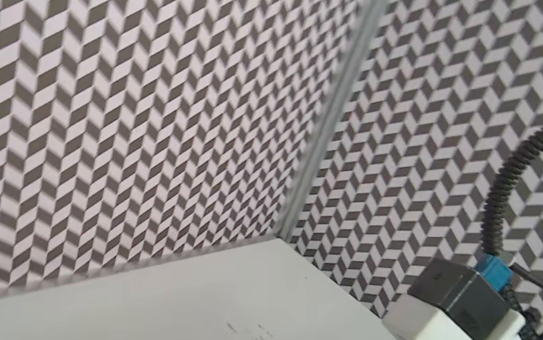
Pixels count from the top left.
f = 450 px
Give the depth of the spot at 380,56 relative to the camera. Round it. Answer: roughly 92 centimetres
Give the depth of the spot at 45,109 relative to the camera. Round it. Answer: roughly 51 centimetres
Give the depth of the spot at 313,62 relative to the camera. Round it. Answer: roughly 87 centimetres
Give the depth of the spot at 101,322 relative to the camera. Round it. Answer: roughly 56 centimetres
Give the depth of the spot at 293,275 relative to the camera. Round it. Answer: roughly 87 centimetres
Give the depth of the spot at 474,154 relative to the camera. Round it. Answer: roughly 84 centimetres
